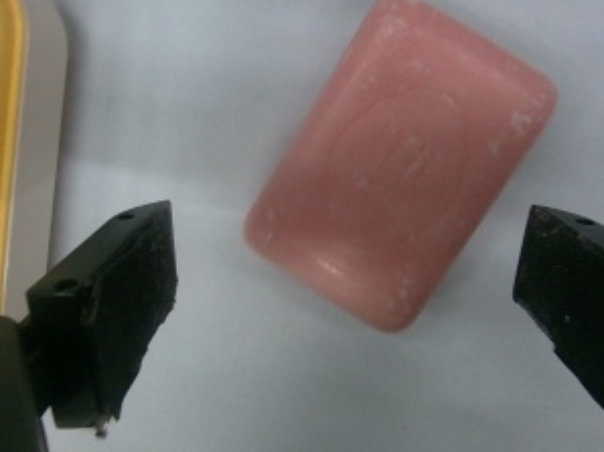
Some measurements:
<question>wondering how long the soap is</question>
<answer>Approx. 7.7 cm</answer>
<question>I'm about to grab the soap. How wide is it?</question>
<answer>Approx. 5.2 cm</answer>
